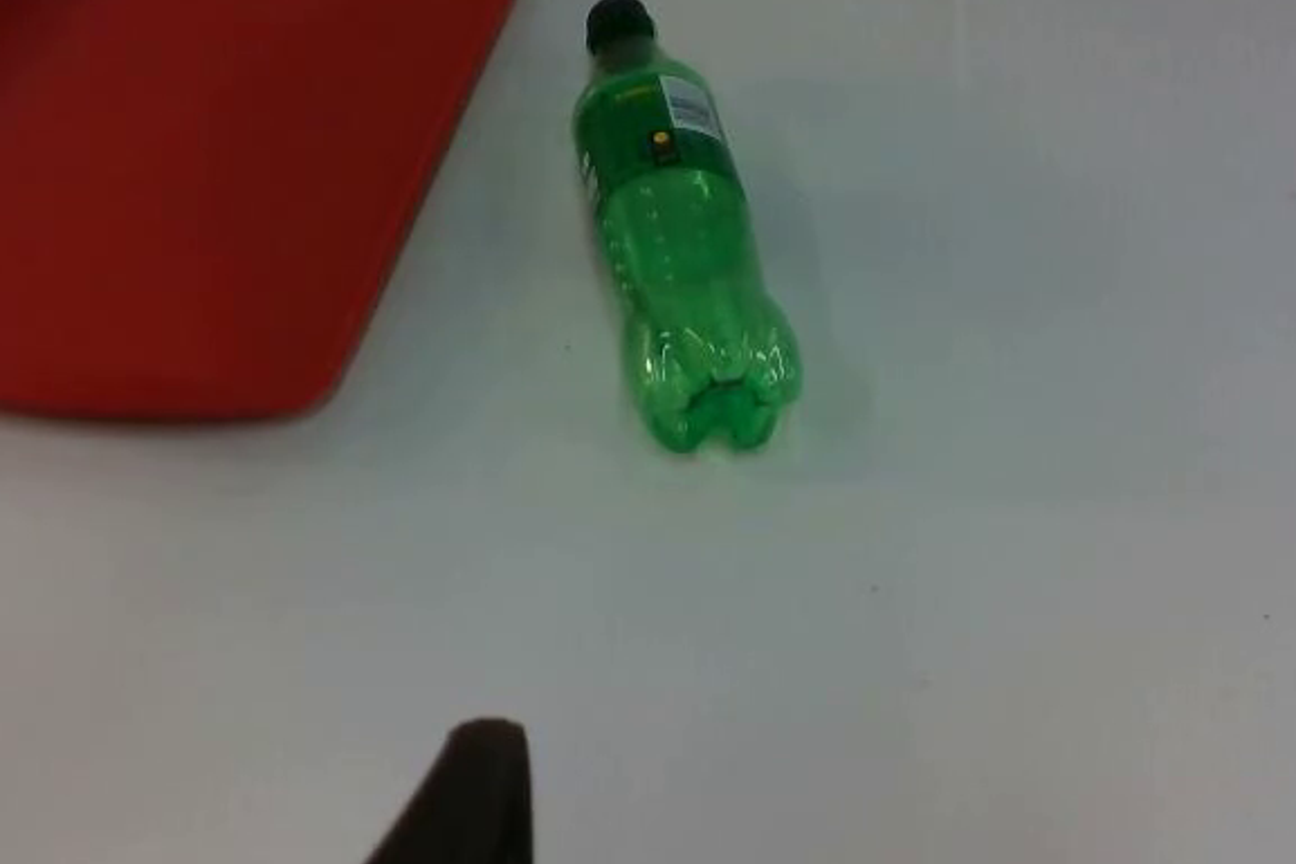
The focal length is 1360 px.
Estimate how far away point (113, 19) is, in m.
0.67
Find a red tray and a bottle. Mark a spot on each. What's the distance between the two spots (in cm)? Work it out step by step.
Red tray: pixel (156, 158), depth ≈ 60.5 cm
Bottle: pixel (710, 348), depth ≈ 46.5 cm
Difference across the image ≈ 25.0 cm
Depth difference = 60.5 − 46.5 = 14.0 cm
Straight-line distance = √(difference across the image² + depth difference²) = √(25.0² + 14.0²) = 28.7 cm
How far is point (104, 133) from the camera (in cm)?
61.8
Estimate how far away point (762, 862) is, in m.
0.40
